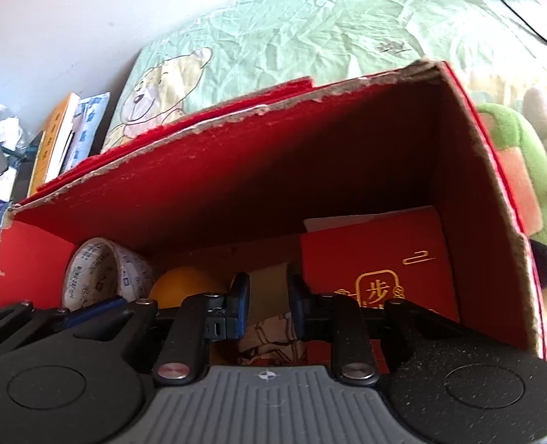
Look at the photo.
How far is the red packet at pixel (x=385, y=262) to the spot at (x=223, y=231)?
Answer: roughly 4.4 inches
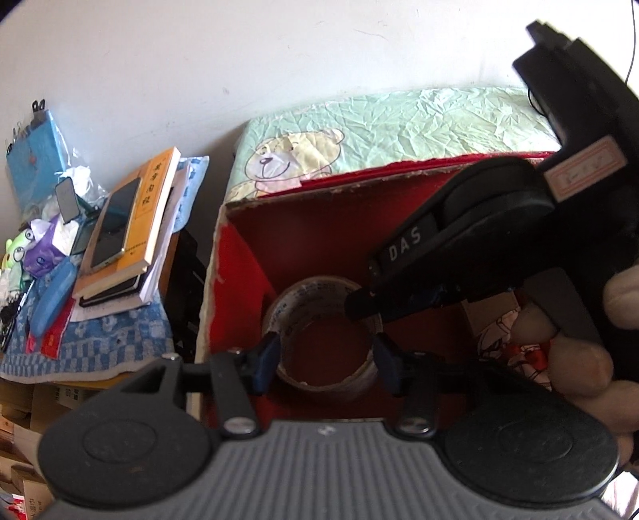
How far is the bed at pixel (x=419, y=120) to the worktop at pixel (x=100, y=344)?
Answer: roughly 22.2 inches
